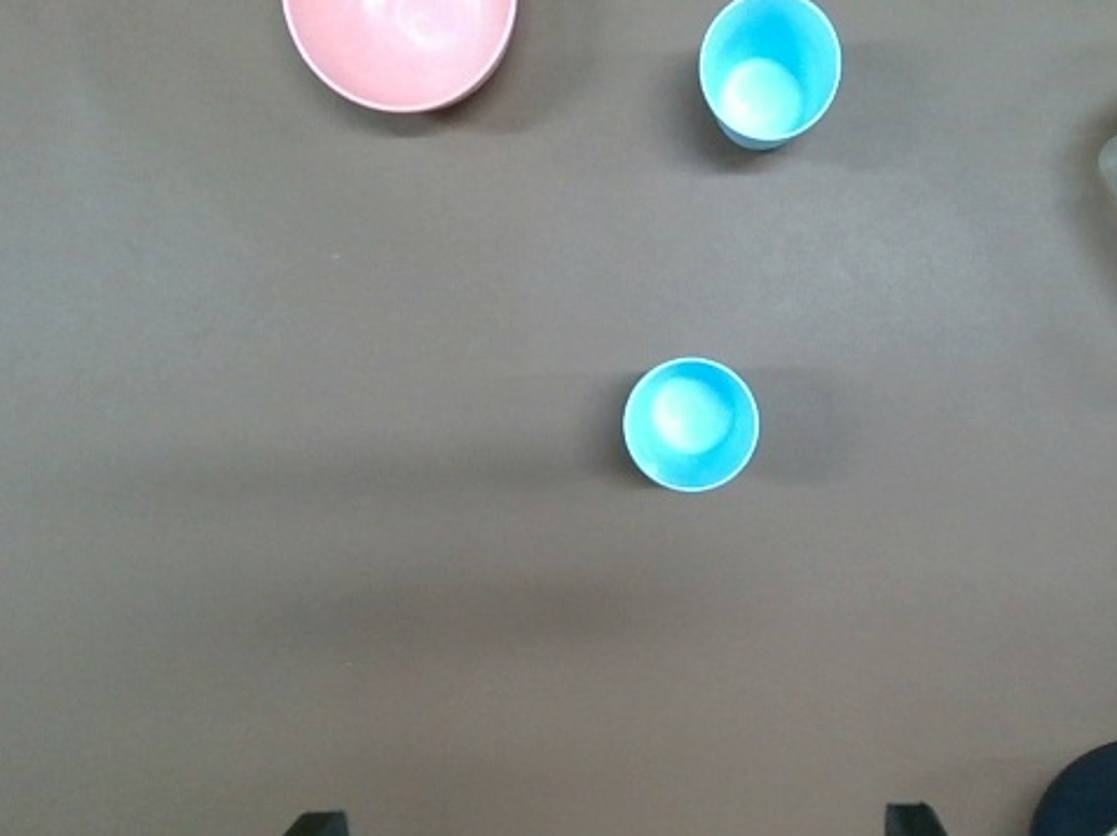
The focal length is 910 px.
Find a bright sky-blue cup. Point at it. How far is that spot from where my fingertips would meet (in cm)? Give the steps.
Where the fingertips would meet: at (623, 818), depth ≈ 16.4 cm
Bright sky-blue cup: at (766, 57), depth ≈ 54.1 cm
Ahead = object depth - fingertip depth = 54.1 - 16.4 = 37.7 cm
Right of the fingertips ≈ 6.1 cm
Down from the fingertips ≈ -31.9 cm
Distance = √(ahead² + right² + down²) = √(37.7² + 6.1² + (-31.9)²) = 49.8 cm
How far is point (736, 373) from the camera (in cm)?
59.0
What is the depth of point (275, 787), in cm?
65.0
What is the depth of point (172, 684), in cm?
63.8
